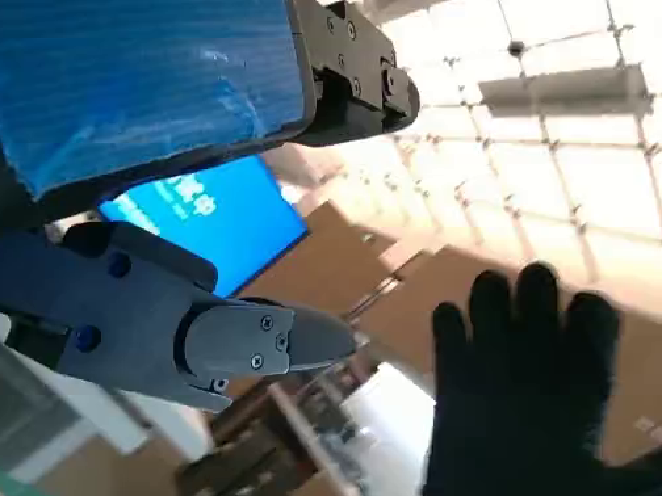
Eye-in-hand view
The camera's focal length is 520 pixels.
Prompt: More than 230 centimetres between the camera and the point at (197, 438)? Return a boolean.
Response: false

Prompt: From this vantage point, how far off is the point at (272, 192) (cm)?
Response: 117.7 centimetres

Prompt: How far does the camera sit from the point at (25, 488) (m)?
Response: 0.476 metres

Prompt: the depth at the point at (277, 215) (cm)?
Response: 119.2 centimetres

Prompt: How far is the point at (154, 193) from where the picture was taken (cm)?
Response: 105.9 centimetres

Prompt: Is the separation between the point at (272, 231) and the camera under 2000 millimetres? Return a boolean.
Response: true

